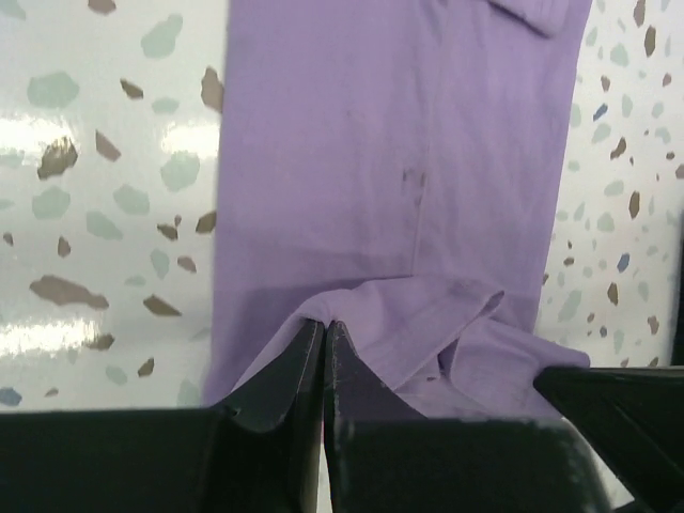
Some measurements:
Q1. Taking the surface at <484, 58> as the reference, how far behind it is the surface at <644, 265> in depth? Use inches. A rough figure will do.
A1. 3 inches

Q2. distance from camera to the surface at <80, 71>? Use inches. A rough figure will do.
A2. 7 inches

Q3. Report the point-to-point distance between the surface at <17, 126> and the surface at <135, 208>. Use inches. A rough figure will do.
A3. 2 inches

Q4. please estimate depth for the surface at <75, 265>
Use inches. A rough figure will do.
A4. 7 inches

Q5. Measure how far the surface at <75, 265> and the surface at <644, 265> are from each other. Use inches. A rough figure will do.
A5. 16 inches

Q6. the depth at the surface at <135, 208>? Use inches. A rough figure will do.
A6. 8 inches

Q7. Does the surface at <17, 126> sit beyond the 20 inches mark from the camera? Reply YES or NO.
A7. NO

